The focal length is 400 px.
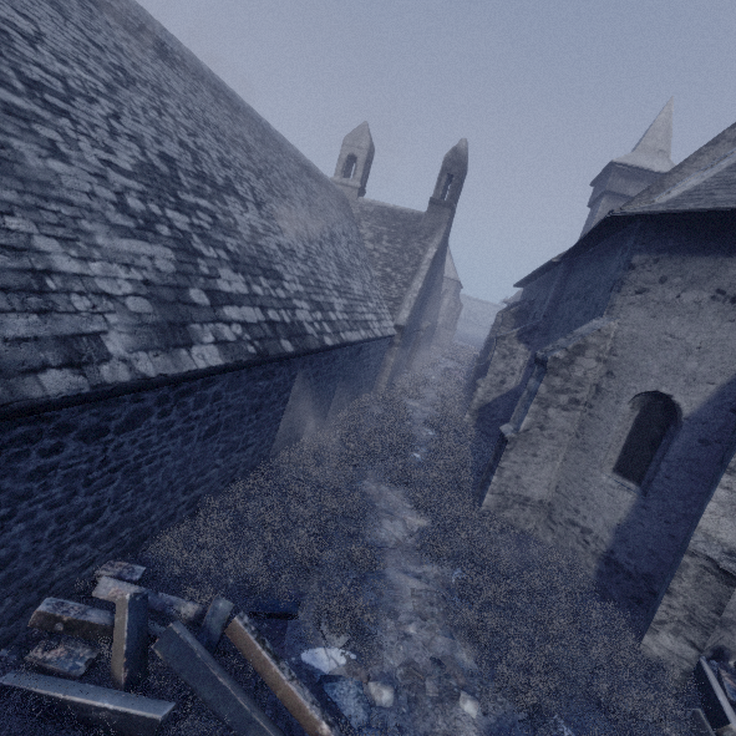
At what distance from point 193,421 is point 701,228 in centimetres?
929

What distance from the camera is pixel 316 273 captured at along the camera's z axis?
11.0 m

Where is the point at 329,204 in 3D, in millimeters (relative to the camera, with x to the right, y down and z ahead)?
(-1712, -7202, 17491)

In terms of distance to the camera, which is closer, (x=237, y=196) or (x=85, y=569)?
(x=85, y=569)

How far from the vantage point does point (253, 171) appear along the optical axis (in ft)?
35.4

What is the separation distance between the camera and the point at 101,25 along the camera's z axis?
756cm

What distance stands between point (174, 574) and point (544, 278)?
1754 cm

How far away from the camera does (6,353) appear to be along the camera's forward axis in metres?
3.10

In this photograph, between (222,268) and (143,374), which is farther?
(222,268)

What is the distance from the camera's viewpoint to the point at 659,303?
7682 mm

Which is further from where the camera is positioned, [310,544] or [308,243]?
[308,243]

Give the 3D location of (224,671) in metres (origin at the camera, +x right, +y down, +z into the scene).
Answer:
(-1.40, 2.97, 3.93)

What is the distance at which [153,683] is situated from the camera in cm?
379

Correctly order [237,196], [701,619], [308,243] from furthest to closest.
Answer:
[308,243]
[237,196]
[701,619]

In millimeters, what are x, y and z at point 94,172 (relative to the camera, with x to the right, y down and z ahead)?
(-3524, -2518, 5113)

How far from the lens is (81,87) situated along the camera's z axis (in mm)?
5883

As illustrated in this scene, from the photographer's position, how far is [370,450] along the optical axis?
34.4 feet

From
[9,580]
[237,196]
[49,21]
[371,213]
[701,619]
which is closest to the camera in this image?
[9,580]

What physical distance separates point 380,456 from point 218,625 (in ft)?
21.4

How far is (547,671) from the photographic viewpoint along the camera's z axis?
542 cm

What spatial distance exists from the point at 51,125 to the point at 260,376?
426 cm

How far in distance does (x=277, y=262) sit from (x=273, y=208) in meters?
2.57

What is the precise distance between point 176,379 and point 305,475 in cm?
461
